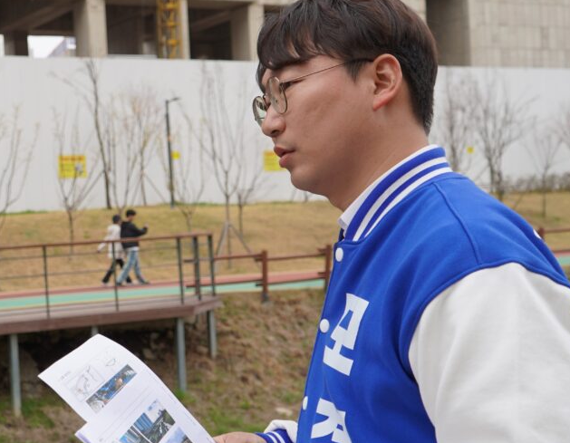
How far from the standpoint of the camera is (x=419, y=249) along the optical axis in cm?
136

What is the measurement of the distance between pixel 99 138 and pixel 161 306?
13.5 m

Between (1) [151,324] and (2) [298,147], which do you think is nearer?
(2) [298,147]

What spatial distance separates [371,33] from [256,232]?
23754 millimetres

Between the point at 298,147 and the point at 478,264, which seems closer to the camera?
the point at 478,264

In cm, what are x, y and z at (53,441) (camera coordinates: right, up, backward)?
(-299, -284, -1287)

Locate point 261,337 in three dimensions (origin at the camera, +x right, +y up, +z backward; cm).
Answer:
(-38, -185, -1606)

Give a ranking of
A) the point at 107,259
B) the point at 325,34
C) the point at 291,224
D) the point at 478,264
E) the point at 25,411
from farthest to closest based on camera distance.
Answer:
the point at 291,224, the point at 107,259, the point at 25,411, the point at 325,34, the point at 478,264

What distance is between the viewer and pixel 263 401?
575 inches

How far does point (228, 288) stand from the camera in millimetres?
17507

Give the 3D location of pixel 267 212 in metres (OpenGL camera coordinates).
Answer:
(-0.47, 0.25, -27.68)

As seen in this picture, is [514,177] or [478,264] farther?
[514,177]

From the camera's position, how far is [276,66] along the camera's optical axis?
5.59 ft

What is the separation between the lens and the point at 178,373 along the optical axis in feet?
48.5

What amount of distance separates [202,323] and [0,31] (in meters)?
26.1

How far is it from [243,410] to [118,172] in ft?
47.8

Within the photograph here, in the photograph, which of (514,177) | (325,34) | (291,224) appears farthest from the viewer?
(514,177)

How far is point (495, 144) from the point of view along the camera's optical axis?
33541 mm

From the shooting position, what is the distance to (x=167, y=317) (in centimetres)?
1489

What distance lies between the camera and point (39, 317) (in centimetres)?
1379

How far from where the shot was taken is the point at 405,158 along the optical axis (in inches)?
63.1

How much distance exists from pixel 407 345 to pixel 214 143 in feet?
92.1

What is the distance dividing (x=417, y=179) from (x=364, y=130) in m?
0.14
